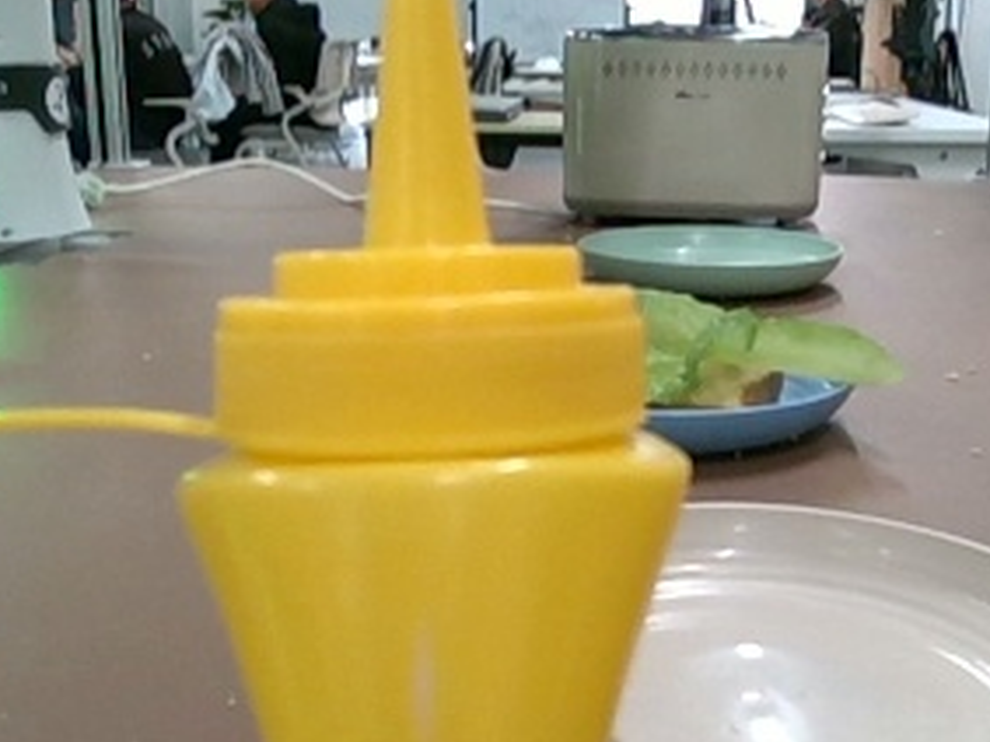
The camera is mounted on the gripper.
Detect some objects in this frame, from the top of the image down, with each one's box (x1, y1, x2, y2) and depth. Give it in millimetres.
silver toaster: [563, 28, 829, 220], 1266 mm
green plate: [577, 224, 843, 298], 1053 mm
green lettuce leaf: [637, 290, 903, 406], 639 mm
blue plate: [644, 374, 854, 455], 593 mm

